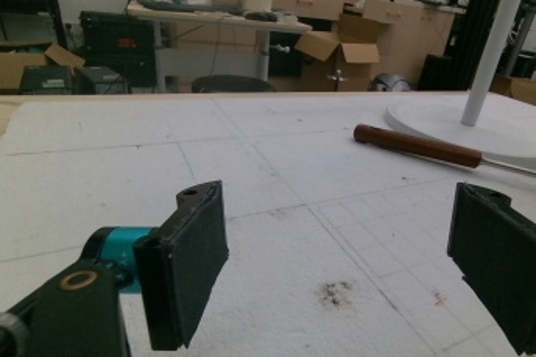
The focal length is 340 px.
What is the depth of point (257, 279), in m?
0.17
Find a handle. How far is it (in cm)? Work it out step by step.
Position in the image: (393, 141)
Opposite edges: (354, 131), (480, 160)
Apparent size = √((480 - 354)² + (160 - 131)²) = 129 px
Real size ≈ 12.3 cm
Depth = focal length × real size / apparent size = 340 × 12.3 / 129 = 32.4 cm
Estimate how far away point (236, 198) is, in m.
0.23
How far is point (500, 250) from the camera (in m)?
0.08
